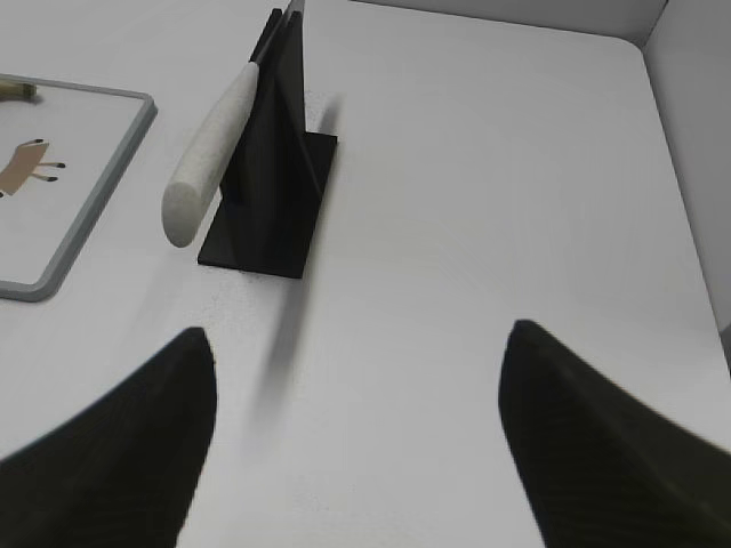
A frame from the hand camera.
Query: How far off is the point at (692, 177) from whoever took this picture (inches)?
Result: 19.6
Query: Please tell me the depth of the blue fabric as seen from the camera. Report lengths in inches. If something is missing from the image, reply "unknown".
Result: unknown
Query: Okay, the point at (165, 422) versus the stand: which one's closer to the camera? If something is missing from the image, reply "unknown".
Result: point at (165, 422)
